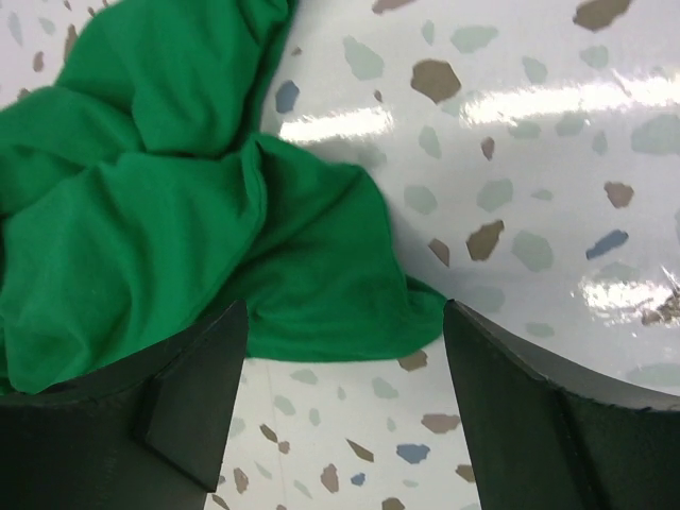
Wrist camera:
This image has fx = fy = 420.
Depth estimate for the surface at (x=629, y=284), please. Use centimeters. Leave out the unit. 16
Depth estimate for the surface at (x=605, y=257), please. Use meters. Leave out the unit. 0.16
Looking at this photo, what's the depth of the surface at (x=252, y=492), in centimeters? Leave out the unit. 28
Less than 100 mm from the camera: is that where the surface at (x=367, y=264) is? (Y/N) N
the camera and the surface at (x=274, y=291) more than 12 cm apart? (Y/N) Y
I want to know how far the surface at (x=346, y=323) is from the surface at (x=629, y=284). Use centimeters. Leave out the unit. 12
